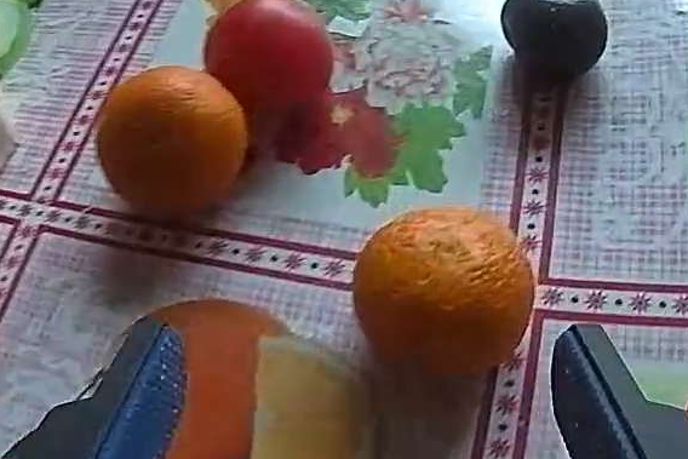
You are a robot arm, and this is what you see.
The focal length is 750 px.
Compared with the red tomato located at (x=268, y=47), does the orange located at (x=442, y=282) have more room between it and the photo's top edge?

yes

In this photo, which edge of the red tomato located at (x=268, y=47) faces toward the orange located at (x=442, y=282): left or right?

right

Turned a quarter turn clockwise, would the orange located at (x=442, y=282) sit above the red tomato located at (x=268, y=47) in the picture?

no

